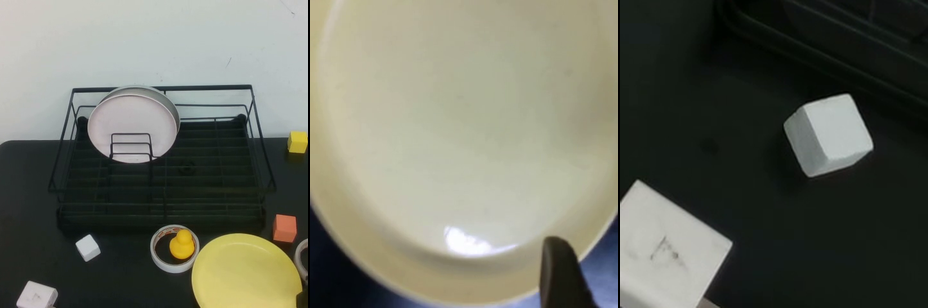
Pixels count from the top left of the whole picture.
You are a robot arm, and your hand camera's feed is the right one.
depth to the spot at pixel [628, 285] - 34.7 centimetres
depth to the spot at pixel [919, 174] - 47.7 centimetres
depth to the spot at pixel [788, 106] - 45.9 centimetres
